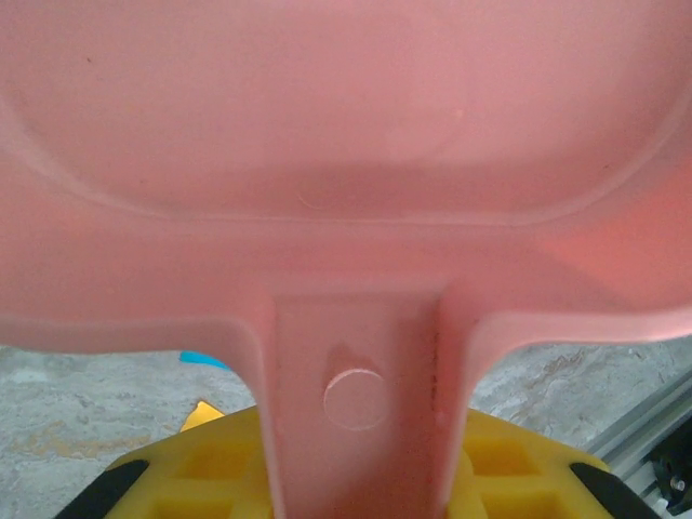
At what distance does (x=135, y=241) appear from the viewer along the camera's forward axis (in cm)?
6.8

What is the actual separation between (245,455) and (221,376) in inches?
8.75

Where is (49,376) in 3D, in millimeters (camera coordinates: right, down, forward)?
(-176, 68, 244)

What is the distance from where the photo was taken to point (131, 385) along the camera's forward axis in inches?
10.21

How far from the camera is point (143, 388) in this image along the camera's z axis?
0.26m

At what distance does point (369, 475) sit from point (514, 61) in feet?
0.23

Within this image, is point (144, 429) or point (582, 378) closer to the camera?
point (144, 429)

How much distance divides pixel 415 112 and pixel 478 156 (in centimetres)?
1.4

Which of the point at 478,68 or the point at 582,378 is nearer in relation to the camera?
the point at 478,68

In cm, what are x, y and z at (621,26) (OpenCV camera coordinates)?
(4.5, -3.9, 7.1)

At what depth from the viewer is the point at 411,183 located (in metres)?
0.08

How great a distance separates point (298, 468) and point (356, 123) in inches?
2.23

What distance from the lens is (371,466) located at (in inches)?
2.39

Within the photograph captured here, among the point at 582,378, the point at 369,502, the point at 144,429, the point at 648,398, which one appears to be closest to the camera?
the point at 369,502

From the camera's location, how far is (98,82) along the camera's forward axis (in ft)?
0.23

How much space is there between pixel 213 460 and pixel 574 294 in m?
0.06

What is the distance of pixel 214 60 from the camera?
7.1 cm

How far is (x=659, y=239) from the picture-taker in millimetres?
64

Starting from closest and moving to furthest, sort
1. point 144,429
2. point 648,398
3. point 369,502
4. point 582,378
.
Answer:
point 369,502
point 144,429
point 582,378
point 648,398

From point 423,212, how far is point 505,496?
4.7 centimetres

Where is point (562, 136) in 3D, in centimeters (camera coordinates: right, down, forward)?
(3.8, -2.2, 7.6)

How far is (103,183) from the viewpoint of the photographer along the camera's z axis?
75 mm
